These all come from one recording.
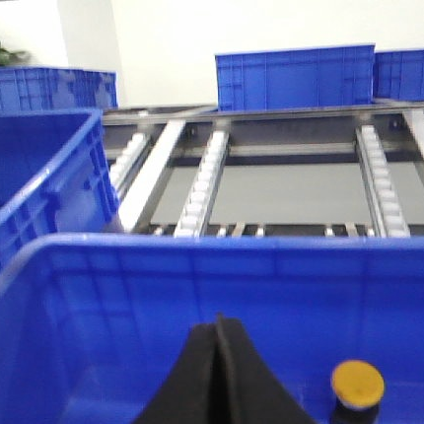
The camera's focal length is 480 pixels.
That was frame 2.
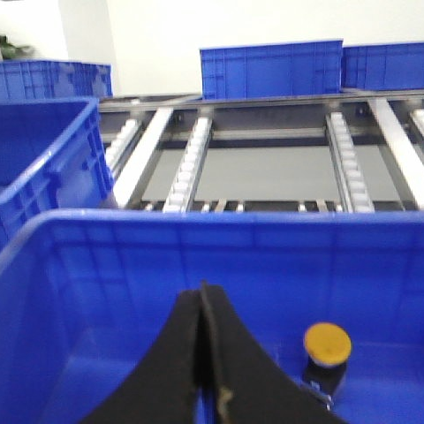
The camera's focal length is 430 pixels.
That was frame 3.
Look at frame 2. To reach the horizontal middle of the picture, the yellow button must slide left.
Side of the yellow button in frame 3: right.
